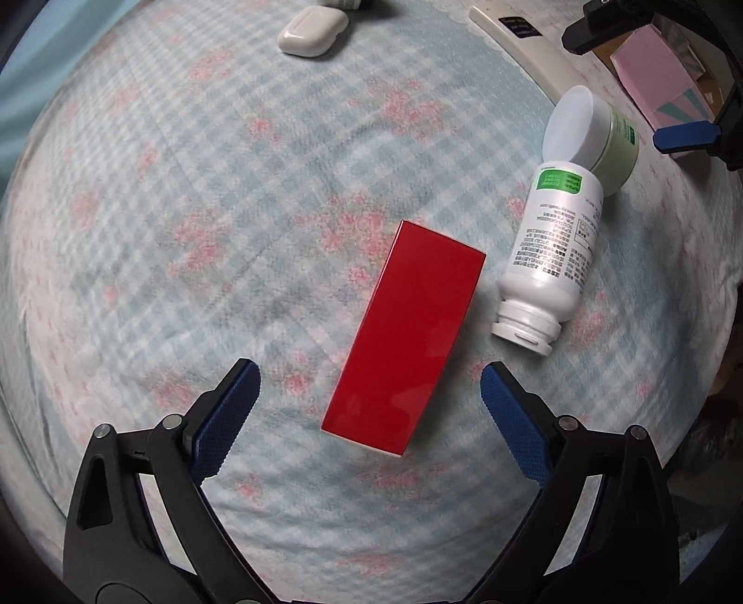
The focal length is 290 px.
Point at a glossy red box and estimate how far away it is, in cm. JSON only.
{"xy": [424, 290], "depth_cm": 11.9}
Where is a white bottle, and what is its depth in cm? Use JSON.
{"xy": [540, 286], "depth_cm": 12.1}
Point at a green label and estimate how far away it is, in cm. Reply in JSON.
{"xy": [550, 179], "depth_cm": 12.8}
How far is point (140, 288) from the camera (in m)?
0.15
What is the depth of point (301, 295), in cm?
15.7
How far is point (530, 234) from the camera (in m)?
0.13
